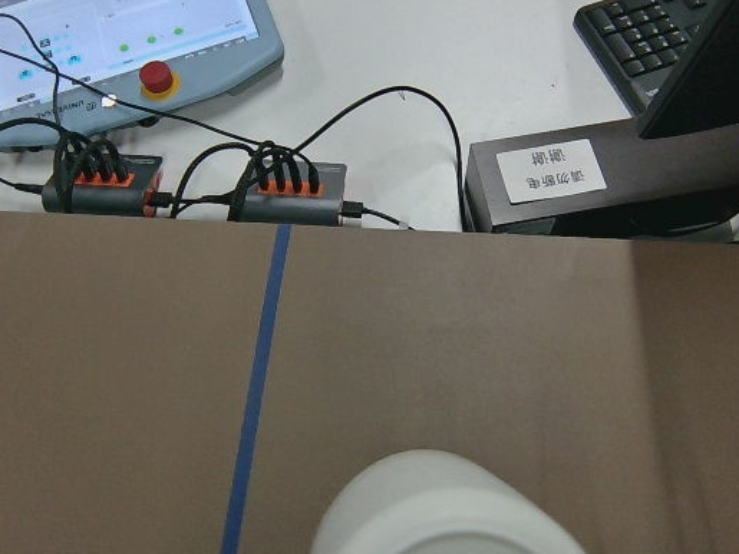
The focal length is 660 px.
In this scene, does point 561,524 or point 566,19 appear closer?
point 561,524

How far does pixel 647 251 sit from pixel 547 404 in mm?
135

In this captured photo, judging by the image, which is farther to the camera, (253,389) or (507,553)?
(253,389)

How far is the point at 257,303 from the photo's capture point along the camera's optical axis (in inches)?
18.31

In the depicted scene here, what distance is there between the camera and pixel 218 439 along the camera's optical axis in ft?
1.406

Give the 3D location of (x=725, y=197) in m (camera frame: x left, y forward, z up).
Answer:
(-0.294, 0.538, 0.066)

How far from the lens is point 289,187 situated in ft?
1.920

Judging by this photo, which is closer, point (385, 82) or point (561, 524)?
point (561, 524)

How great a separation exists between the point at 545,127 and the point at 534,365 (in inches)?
11.41

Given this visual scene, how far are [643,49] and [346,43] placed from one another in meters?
0.298

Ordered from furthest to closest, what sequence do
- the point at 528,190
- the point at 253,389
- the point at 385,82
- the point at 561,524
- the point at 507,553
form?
the point at 385,82
the point at 528,190
the point at 253,389
the point at 561,524
the point at 507,553

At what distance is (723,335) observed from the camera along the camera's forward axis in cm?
43.7

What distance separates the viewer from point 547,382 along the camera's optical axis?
0.431 meters

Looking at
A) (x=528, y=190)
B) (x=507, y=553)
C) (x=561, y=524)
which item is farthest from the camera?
(x=528, y=190)

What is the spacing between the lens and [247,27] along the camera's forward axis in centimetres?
66.3

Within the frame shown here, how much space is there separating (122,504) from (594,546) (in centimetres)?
28.7

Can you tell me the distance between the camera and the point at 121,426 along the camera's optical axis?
1.429ft

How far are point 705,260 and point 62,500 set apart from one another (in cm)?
45.3

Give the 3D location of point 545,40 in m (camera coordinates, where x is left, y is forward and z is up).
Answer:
(-0.182, 0.676, 0.244)

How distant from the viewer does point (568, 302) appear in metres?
0.452

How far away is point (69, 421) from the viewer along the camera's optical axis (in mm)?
439

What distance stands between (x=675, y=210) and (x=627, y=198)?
2.00 inches

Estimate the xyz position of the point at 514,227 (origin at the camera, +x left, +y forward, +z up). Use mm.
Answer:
(-115, 525, 39)
